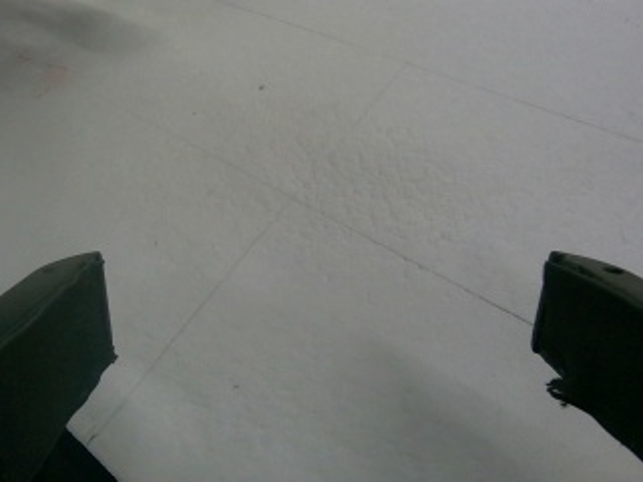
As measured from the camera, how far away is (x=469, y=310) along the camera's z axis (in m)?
0.150

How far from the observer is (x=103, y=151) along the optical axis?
190mm

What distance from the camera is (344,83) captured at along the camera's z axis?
207 mm

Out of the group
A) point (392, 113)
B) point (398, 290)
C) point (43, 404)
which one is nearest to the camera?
point (43, 404)

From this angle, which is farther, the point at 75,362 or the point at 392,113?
the point at 392,113

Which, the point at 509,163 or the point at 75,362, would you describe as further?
the point at 509,163

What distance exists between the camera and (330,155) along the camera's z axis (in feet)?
0.606

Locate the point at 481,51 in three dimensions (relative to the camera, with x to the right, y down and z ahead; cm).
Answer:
(7.5, -9.0, 21.5)

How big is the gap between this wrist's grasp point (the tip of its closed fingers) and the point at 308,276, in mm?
45

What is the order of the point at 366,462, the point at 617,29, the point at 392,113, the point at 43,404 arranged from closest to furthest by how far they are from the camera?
the point at 43,404 < the point at 366,462 < the point at 392,113 < the point at 617,29

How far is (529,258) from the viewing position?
0.523 feet

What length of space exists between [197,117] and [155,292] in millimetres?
88

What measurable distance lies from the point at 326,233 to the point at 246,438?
0.076m

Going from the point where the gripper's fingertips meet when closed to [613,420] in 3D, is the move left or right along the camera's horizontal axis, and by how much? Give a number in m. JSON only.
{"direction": "right", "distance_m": 0.051}

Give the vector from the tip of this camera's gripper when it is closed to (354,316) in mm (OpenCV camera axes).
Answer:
(13, 19, 37)

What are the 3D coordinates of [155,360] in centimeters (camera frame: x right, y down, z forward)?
(-5.6, 4.0, 14.2)

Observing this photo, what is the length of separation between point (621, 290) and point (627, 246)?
0.102m

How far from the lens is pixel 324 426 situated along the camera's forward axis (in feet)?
0.433

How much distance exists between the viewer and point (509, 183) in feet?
0.576

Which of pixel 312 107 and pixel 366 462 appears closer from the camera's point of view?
pixel 366 462

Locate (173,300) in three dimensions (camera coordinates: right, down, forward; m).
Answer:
(-0.053, 0.021, 0.153)

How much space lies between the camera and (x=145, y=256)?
16.2 cm

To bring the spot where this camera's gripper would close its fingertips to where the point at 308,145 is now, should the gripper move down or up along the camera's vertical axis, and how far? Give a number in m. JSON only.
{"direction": "up", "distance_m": 0.047}

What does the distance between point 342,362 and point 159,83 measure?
0.536ft

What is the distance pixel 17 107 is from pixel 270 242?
0.157 metres

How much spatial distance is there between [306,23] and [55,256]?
0.170 m

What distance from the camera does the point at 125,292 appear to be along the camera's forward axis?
0.509 ft
